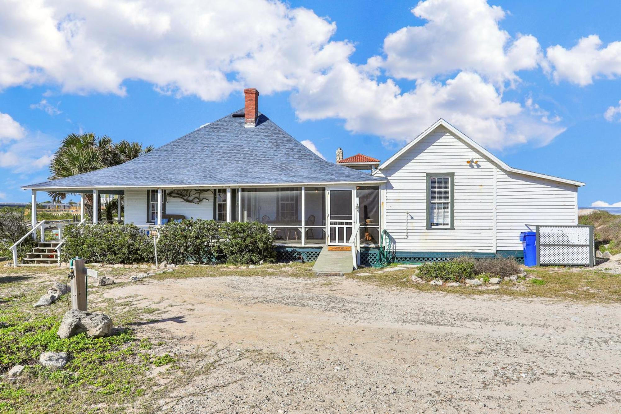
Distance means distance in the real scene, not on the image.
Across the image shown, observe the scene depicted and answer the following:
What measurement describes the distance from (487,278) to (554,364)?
5646 mm

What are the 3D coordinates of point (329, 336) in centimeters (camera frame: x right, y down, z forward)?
(30, 203, 620)

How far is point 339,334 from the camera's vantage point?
6332 millimetres

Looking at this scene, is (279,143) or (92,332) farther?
(279,143)

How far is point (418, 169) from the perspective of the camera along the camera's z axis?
15.3 m

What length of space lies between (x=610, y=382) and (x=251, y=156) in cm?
1686

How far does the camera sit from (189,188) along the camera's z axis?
59.2ft

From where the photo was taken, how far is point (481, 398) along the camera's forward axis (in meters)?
4.18

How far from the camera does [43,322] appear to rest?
6.82m

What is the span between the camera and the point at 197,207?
18.8m

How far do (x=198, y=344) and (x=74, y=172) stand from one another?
20.9 m

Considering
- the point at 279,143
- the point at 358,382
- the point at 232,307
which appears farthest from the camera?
the point at 279,143

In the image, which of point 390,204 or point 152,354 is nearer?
point 152,354

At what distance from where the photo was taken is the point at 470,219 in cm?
1506

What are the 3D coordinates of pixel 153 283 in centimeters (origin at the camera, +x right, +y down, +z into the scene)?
(-449, 219, 1131)

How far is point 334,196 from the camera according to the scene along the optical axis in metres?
18.6

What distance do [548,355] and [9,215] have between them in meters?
21.8

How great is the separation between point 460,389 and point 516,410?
584 millimetres

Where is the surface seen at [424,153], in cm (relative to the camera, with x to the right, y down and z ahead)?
(440, -205, 1530)

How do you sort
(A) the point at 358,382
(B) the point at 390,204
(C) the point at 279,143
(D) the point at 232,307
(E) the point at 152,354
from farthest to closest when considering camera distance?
(C) the point at 279,143, (B) the point at 390,204, (D) the point at 232,307, (E) the point at 152,354, (A) the point at 358,382

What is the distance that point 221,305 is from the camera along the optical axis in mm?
8461

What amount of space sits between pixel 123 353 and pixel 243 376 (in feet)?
6.31

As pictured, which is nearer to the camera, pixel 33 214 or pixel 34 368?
pixel 34 368
